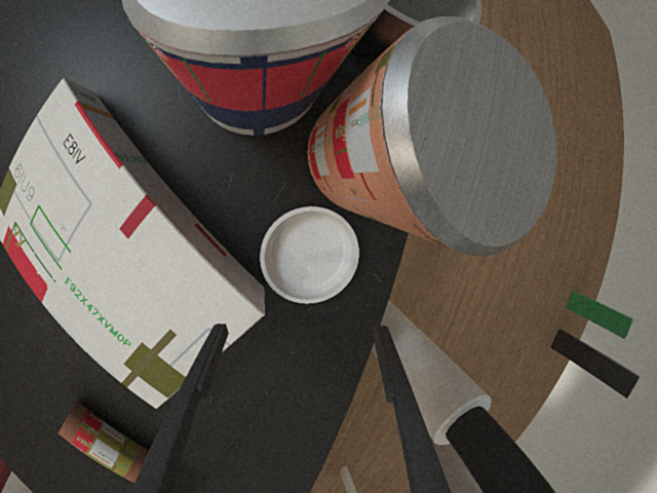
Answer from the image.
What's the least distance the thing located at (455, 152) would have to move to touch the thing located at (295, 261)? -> around 5 mm
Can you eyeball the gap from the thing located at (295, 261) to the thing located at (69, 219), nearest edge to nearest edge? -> around 7 mm
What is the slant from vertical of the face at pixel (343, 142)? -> around 0°
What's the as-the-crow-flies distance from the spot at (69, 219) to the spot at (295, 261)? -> around 138 mm
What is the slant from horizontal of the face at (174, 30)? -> around 45°
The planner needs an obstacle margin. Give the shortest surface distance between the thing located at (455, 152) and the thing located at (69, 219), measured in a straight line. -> around 67 mm
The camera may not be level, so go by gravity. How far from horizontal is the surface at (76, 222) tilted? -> around 0°
